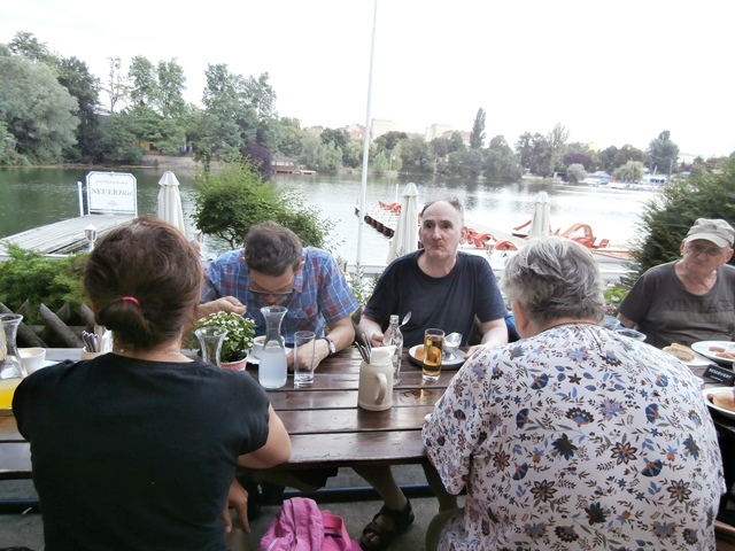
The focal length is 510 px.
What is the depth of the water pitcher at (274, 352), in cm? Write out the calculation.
Opposite edges: (273, 305), (272, 389)
Actual span ~ 23.1 cm
Span in the image = sqrt((273 - 272)**2 + (389 - 305)**2) = 84 px
Distance from the camera = focal length * actual span / span in the image = 510 * 23.1 / 84 = 140.2 cm
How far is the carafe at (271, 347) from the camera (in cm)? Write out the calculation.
Opposite edges: (275, 305), (272, 389)
Actual span ~ 23.1 cm
Span in the image = sqrt((275 - 272)**2 + (389 - 305)**2) = 84 px
Distance from the camera = focal length * actual span / span in the image = 510 * 23.1 / 84 = 140.2 cm
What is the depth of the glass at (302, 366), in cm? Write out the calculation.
Opposite edges: (304, 330), (304, 387)
Actual span ~ 15.7 cm
Span in the image = 387 - 330 = 57 px
Distance from the camera = focal length * actual span / span in the image = 510 * 15.7 / 57 = 140.5 cm
